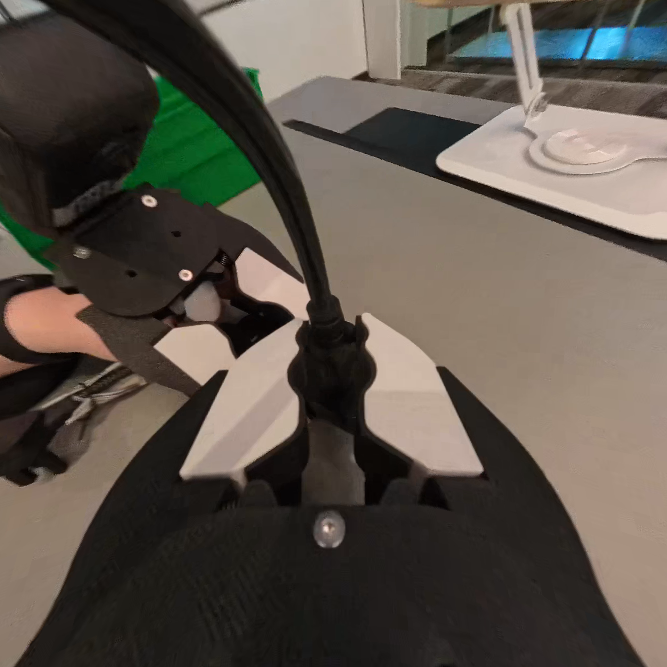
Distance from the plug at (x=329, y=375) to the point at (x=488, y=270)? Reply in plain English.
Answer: The distance is about 16.4 cm.
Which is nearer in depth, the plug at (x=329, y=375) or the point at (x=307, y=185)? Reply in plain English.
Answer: Looks like the plug at (x=329, y=375).
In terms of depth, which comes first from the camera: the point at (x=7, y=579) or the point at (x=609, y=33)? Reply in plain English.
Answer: The point at (x=7, y=579) is nearer the lens.
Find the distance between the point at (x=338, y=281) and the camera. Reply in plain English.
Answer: Somewhere near 24.2 cm.
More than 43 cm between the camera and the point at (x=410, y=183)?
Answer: no
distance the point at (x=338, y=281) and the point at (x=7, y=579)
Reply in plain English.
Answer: They're about 27.8 cm apart.
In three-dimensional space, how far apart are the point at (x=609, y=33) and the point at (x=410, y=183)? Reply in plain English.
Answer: I get 343.1 cm.
